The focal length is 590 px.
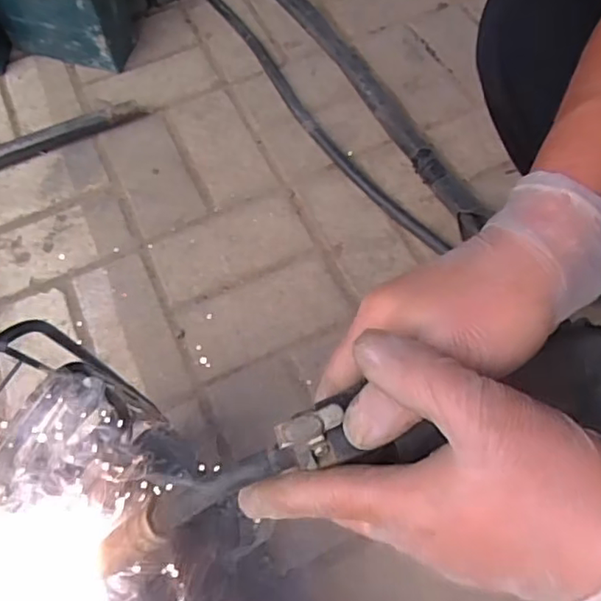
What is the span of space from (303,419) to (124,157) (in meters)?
0.592

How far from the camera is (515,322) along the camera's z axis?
24.7cm

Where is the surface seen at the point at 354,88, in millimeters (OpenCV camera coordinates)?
(75, -296, 792)

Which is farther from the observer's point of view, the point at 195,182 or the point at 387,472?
the point at 195,182

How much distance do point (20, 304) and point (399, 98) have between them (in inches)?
22.01

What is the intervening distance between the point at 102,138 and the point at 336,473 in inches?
25.20

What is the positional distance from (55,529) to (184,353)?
33.6cm

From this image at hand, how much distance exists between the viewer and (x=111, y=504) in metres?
0.333

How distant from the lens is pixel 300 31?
2.753 ft

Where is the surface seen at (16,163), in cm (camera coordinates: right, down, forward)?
(-37.3, -18.0, 74.3)

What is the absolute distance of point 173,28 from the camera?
2.792 feet

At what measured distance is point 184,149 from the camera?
76.4 cm

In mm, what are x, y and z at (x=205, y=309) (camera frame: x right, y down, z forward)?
(-110, 9, 680)

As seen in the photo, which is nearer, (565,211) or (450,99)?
(565,211)

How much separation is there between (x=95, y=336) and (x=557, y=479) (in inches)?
21.67

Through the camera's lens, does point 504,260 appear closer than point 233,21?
Yes

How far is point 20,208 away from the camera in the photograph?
2.374 feet

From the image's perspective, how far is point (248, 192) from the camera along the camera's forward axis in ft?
2.441

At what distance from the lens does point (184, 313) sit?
0.676 meters

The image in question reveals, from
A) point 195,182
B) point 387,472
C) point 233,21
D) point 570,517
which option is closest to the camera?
point 570,517

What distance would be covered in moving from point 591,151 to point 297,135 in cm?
55.3

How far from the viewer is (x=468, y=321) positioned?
0.247m

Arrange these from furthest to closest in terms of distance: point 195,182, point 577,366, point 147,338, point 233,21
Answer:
point 233,21
point 195,182
point 147,338
point 577,366
